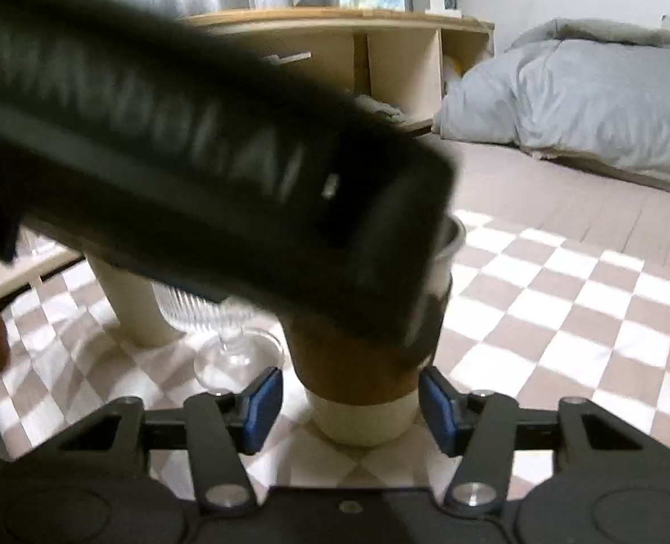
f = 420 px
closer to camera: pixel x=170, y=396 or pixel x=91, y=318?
Pixel x=170, y=396.

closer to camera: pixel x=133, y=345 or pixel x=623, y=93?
Pixel x=133, y=345.

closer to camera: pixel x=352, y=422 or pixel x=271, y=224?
Pixel x=271, y=224.

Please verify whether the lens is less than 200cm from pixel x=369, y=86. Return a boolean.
True

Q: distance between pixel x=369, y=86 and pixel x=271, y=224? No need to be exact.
127cm.

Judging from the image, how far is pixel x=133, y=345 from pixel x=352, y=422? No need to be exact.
19cm.

